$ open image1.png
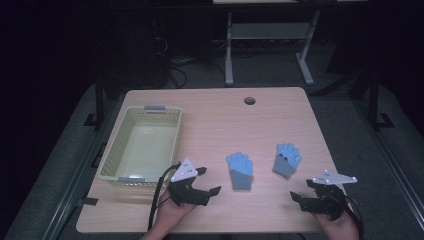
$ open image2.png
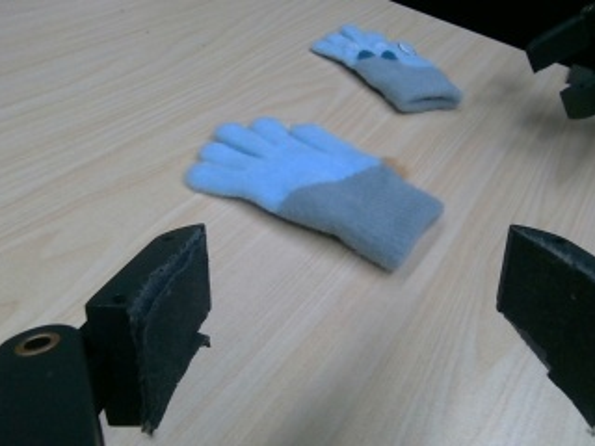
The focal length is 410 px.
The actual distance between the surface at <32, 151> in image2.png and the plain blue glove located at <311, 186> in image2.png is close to 15.4 cm.
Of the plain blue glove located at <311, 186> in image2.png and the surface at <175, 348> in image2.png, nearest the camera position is the surface at <175, 348> in image2.png.
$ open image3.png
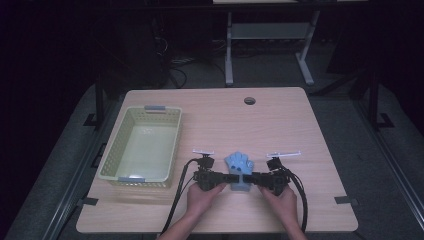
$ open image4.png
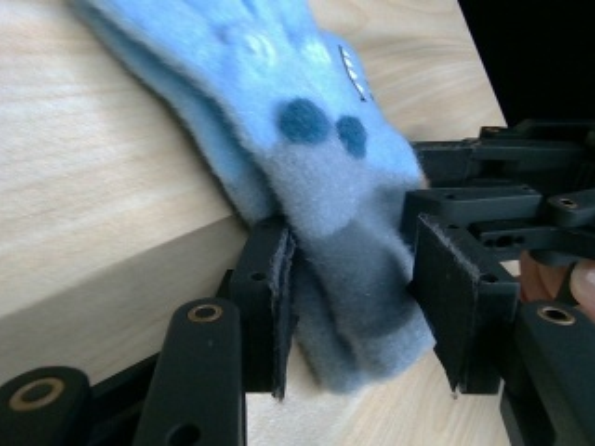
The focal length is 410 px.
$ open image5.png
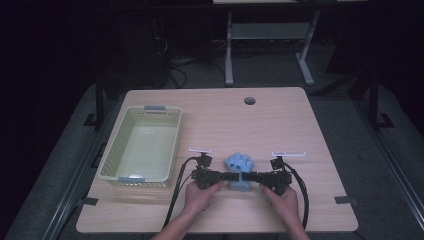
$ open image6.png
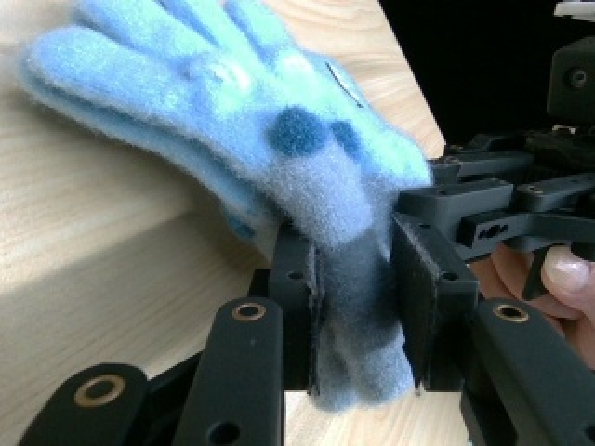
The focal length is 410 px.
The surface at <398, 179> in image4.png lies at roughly 10.9 cm from the camera.
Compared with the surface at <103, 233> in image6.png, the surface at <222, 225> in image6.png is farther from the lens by 3.0 cm.
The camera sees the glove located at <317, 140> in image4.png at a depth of 8.8 cm.
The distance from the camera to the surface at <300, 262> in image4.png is 9.2 cm.
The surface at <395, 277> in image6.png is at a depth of 9.3 cm.
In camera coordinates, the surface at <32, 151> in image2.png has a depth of 22.7 cm.
